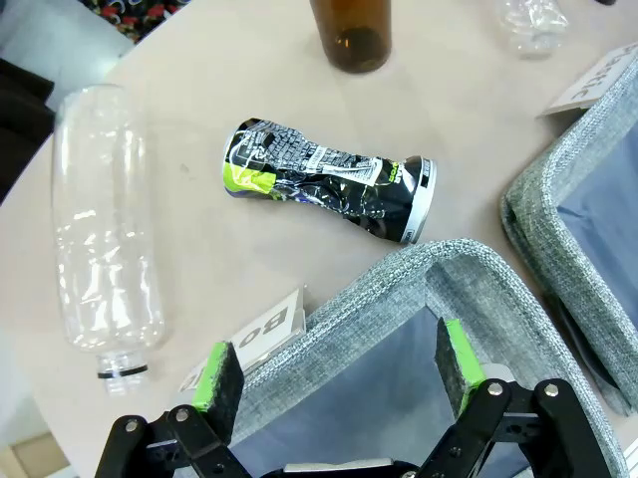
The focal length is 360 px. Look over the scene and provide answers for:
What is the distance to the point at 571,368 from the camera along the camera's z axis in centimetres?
14.4

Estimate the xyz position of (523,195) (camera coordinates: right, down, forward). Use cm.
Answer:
(11.7, -2.8, 18.4)

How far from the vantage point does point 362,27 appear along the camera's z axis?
204mm

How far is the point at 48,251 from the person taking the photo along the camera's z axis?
0.292 meters

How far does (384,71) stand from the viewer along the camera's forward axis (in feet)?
0.839

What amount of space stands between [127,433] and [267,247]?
183mm

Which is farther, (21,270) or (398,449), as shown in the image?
(21,270)

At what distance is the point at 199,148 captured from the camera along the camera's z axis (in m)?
0.273

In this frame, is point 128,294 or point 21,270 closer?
point 128,294

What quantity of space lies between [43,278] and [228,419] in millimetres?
308

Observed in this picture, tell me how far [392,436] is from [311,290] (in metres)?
0.120

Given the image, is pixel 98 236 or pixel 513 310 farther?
pixel 98 236

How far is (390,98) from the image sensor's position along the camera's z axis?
0.830 feet

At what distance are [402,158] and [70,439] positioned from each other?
413 mm

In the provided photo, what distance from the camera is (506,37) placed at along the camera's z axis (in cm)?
24.2

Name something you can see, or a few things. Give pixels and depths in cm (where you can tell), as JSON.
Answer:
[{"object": "large clear bottle", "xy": [104, 248]}, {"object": "crushed black can", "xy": [328, 180], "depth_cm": 20.9}]

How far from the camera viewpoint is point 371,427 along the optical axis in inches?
9.04

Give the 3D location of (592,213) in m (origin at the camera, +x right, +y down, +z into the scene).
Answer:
(0.204, -0.023, 0.215)
